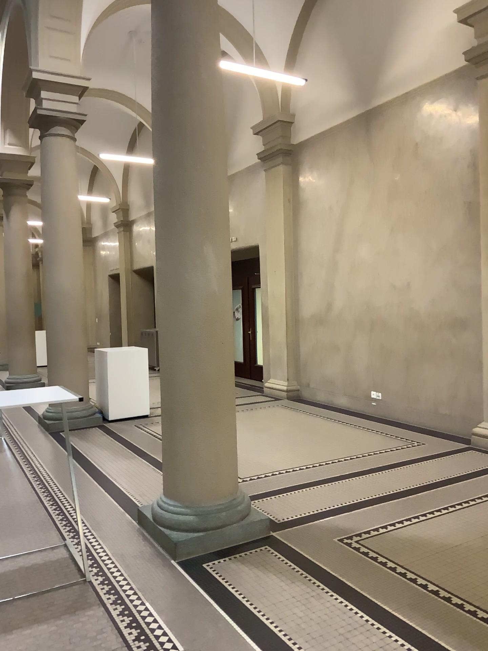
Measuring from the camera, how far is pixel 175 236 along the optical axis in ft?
11.9

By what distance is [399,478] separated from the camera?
482cm

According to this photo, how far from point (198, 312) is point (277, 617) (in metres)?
1.86

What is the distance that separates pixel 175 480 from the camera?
3.70 m

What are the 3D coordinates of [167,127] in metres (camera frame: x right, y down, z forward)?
(-0.50, -1.26, 3.59)

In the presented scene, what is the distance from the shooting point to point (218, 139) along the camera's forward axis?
12.2ft

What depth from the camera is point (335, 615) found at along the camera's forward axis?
275 cm

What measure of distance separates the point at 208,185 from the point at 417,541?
2.73 m

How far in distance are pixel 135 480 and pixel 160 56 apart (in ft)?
11.2

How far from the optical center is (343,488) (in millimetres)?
4582

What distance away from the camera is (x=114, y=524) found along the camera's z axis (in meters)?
4.00

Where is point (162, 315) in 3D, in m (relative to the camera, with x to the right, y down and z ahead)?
(-0.54, -0.02, 3.65)

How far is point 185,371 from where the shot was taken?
3.65 m

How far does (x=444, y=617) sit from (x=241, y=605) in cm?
103

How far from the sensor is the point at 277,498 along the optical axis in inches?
171

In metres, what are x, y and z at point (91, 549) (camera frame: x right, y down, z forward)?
(-0.94, 1.43, 3.37)

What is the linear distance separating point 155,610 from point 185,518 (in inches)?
30.7

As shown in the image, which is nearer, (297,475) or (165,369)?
(165,369)

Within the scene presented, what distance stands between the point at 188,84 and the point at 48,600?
326 centimetres
